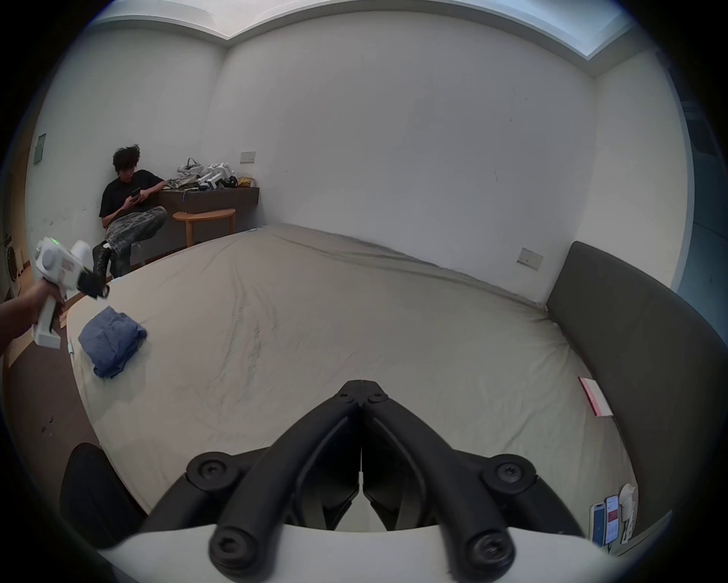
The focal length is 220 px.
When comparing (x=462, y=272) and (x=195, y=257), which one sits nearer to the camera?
(x=195, y=257)

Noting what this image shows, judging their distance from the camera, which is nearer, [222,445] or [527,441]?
[222,445]

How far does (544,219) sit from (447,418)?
129.7 cm

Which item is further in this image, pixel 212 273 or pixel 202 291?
pixel 212 273

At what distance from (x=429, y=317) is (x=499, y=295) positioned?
657 millimetres

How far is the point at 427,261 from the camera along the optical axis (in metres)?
1.31

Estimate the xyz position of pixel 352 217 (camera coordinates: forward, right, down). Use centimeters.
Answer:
(133.6, -7.3, -47.8)

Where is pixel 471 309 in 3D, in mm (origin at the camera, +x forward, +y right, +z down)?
(857, 465, 78)

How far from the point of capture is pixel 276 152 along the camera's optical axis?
1291mm

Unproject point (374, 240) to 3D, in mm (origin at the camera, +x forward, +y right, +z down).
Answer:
(1357, 66, -327)

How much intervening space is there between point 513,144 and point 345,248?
119.8 centimetres

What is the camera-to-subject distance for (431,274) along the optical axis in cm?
109.1

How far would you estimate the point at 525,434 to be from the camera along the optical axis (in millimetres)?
340

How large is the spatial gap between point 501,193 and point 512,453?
49.41 inches

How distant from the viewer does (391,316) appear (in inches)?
27.32

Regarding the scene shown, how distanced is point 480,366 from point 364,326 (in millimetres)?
366

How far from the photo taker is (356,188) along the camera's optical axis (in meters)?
1.25

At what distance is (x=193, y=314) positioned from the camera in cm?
48.3

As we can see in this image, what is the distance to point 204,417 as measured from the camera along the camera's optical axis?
0.27 metres

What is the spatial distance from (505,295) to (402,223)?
770 millimetres

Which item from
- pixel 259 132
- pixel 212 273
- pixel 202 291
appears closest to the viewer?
pixel 202 291

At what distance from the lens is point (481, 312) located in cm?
86.0

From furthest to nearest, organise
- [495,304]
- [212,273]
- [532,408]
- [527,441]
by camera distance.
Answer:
[495,304] > [212,273] > [532,408] > [527,441]
